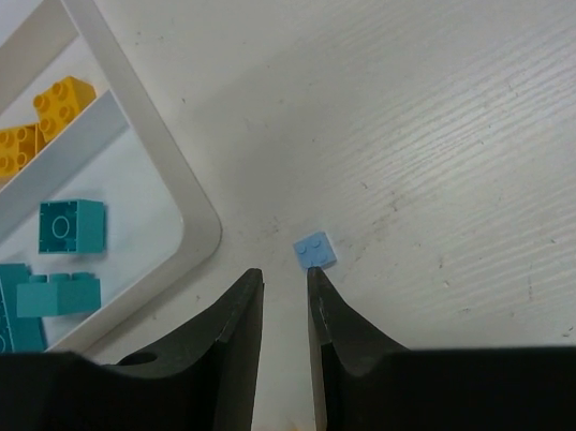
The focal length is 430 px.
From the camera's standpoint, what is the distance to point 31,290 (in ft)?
0.794

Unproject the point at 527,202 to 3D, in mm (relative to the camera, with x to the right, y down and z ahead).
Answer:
(107, -6, 185)

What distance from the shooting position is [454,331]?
7.57 inches

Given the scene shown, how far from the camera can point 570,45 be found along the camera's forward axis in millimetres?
183

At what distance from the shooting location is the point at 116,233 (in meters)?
0.263

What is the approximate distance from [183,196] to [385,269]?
109 millimetres

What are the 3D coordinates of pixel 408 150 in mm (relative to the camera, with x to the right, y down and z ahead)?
(59, -32, 205)

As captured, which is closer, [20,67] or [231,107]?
[231,107]

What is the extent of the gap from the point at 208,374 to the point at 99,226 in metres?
0.216

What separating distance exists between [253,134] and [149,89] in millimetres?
79

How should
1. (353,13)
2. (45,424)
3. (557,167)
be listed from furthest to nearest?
(353,13) > (557,167) > (45,424)

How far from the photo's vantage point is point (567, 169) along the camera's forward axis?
0.591 ft

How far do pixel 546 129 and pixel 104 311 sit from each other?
0.761 ft

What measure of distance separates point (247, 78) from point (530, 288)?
7.06 inches

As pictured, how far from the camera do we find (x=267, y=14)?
238 mm

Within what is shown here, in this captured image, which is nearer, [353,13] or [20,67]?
[353,13]

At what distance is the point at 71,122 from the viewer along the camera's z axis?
241 mm

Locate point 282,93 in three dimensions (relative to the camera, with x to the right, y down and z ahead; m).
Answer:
(-0.003, -0.066, 0.232)

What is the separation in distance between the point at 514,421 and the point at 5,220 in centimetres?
32.3

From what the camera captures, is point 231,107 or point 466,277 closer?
point 466,277

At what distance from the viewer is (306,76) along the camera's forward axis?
22.7cm

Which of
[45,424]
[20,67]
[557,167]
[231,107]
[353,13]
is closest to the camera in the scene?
[45,424]

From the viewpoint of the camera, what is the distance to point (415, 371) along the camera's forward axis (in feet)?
0.105
